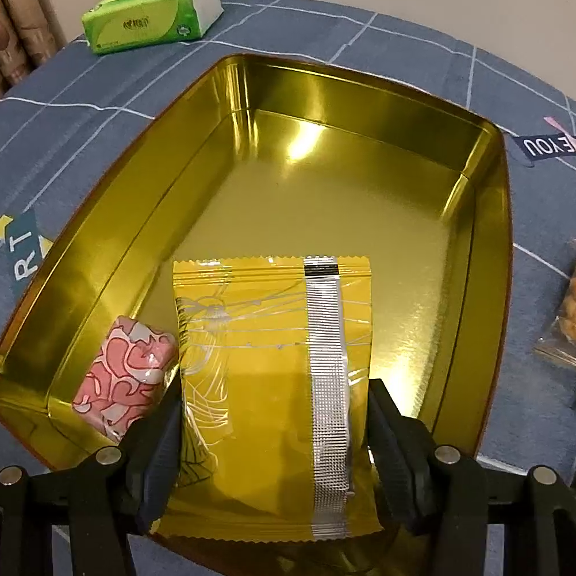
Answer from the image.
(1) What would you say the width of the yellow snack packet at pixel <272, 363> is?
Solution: 6 centimetres
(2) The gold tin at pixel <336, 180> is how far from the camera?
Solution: 20 centimetres
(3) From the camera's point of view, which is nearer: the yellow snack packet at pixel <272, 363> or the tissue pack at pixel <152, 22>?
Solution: the yellow snack packet
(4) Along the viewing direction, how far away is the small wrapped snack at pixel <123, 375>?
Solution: 13 centimetres
